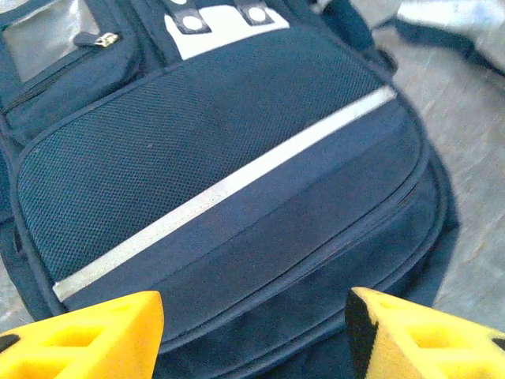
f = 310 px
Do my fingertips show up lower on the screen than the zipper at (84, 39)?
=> Yes.
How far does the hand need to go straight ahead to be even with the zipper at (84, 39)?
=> 0.198 m.
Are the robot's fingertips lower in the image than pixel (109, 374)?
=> No.
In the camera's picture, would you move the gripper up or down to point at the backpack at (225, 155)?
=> Up.
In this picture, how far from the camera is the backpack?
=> 0.183 m.
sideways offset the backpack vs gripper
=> Left: 0.017 m.
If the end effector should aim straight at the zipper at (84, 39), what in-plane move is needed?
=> Left: 0.133 m / up: 0.073 m.
